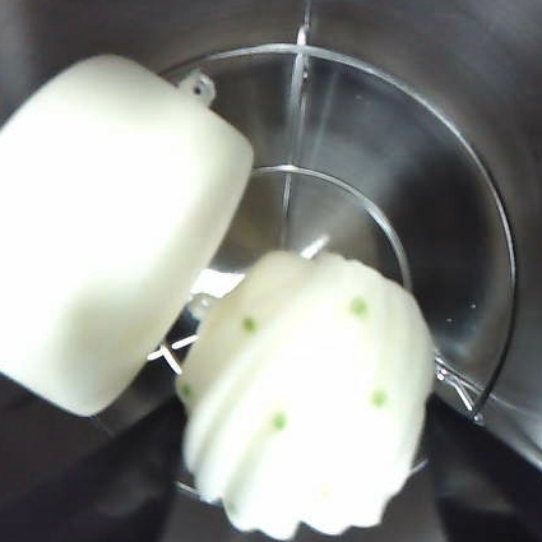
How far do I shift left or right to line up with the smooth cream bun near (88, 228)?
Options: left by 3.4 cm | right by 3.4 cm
left by 3.4 cm
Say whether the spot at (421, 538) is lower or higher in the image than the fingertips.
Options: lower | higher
lower
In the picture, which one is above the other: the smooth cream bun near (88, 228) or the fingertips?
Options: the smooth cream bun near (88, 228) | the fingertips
the smooth cream bun near (88, 228)
